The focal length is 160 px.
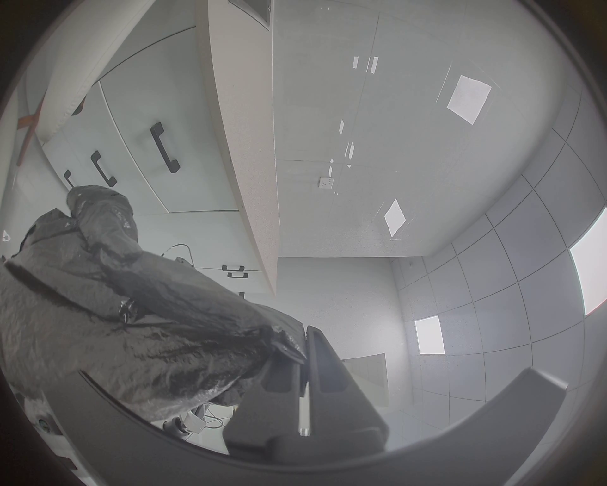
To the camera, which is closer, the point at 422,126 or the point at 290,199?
the point at 422,126

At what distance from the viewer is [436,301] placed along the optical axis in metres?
1.795

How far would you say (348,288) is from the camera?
264.0 centimetres

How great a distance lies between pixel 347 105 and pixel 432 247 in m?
1.977

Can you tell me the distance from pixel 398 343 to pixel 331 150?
115.04 inches

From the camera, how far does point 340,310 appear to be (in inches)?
96.54

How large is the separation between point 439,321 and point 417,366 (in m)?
0.867

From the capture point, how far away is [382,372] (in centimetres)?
210.4

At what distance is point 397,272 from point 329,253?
173.6 centimetres

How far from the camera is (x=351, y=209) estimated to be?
1244 mm

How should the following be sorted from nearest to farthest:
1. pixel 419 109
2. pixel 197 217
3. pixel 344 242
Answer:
pixel 197 217, pixel 419 109, pixel 344 242

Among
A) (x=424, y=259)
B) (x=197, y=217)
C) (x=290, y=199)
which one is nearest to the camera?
(x=197, y=217)

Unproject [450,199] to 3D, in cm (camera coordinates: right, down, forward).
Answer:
(124.7, -37.6, 108.1)

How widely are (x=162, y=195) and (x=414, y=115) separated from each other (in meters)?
1.107

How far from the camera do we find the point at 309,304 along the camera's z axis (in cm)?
246.7

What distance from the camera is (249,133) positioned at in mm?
346

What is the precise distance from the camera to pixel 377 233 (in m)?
1.514

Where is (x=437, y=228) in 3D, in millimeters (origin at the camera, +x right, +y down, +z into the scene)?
(1410, -156, 1435)

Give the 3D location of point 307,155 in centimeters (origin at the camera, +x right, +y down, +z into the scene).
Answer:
(2.2, -49.7, 85.9)

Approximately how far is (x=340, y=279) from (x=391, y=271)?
108.0cm

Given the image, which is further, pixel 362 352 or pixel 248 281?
pixel 362 352

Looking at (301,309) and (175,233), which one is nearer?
(175,233)

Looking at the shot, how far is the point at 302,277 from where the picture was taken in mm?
2680
